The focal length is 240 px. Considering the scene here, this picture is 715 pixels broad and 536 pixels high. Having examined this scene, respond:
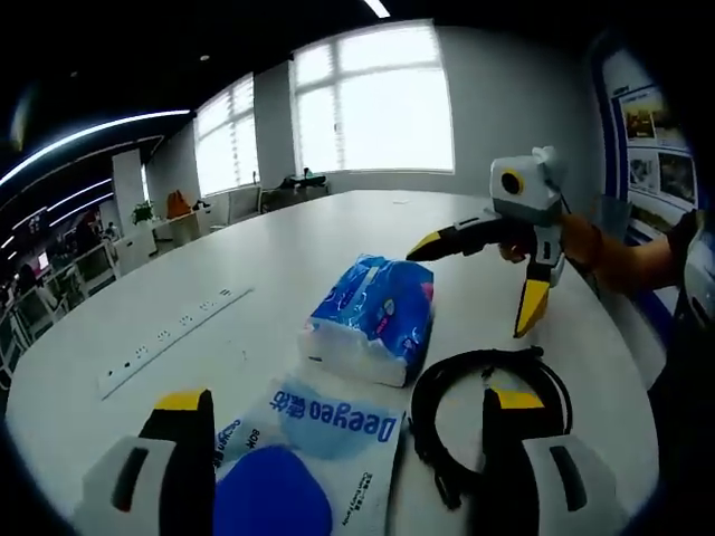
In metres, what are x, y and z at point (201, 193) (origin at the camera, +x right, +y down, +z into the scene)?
(-2.679, -1.549, 3.342)

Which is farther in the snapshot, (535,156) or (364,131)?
(364,131)

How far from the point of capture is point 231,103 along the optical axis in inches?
93.95

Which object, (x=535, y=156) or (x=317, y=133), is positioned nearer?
(x=535, y=156)

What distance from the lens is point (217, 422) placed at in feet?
0.464

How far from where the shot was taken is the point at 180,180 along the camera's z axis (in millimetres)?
3366

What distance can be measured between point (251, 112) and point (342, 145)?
154.6 centimetres

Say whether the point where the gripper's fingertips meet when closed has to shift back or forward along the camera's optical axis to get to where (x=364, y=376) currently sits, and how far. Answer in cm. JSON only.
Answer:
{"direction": "forward", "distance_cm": 5.6}

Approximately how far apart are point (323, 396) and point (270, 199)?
2441 millimetres

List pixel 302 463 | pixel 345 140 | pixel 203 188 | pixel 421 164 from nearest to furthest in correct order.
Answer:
pixel 302 463
pixel 421 164
pixel 345 140
pixel 203 188

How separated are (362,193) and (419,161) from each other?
831 mm

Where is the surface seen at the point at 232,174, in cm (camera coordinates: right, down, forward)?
(-175.5, -155.9, 287.7)

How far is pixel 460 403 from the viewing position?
150 millimetres

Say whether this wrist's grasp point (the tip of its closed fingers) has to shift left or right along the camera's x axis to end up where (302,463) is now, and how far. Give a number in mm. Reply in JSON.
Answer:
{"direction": "left", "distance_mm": 26}

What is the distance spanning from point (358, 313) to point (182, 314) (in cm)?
28.9

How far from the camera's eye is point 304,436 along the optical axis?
0.120 metres

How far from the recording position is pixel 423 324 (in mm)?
201

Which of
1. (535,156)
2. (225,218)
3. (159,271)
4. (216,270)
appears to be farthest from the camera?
(225,218)

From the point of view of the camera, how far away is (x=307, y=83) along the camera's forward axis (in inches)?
74.87

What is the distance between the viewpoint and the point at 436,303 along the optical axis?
0.280m

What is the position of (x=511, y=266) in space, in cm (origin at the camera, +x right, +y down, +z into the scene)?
(29.2, -2.7, 36.2)

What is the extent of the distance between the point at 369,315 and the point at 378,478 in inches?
4.58

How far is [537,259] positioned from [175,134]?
556.1 centimetres

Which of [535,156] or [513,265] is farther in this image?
[513,265]

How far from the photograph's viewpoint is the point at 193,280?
1.318 feet

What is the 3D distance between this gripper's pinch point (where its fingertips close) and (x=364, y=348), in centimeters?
4.4

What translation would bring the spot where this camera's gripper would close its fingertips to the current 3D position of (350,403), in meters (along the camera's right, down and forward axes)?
(0.001, 0.025, 0.007)
